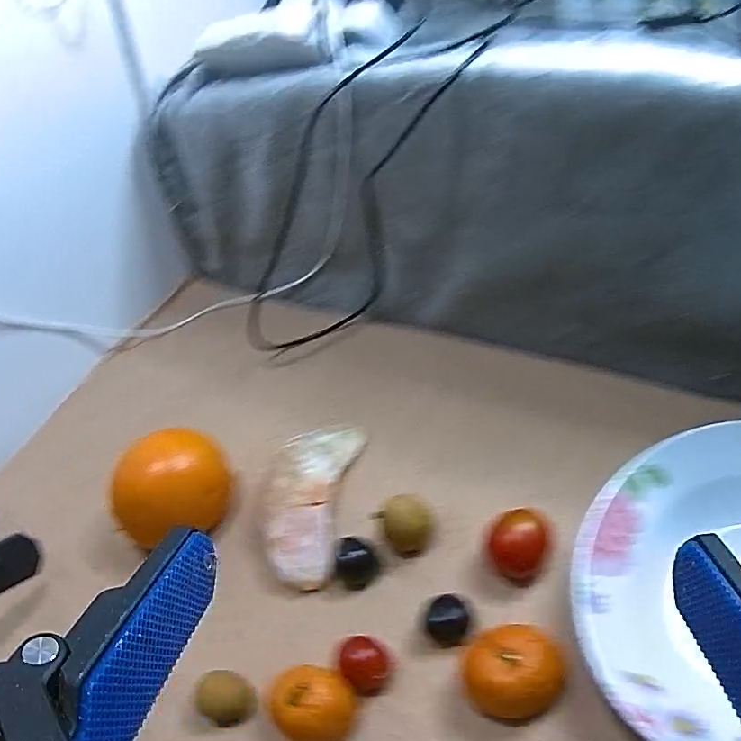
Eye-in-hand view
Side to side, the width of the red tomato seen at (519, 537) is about 2.8 centimeters.
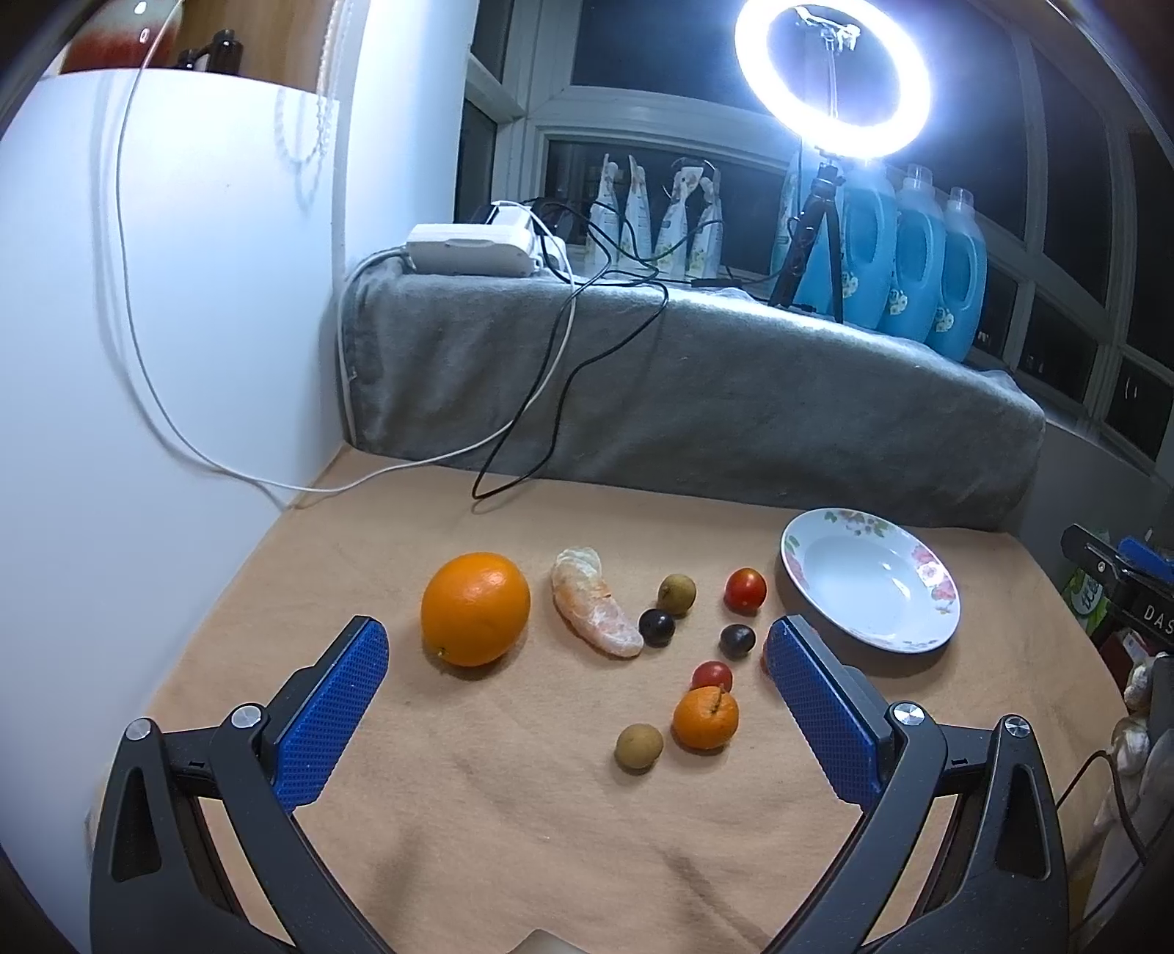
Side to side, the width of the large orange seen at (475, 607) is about 6.4 centimeters.
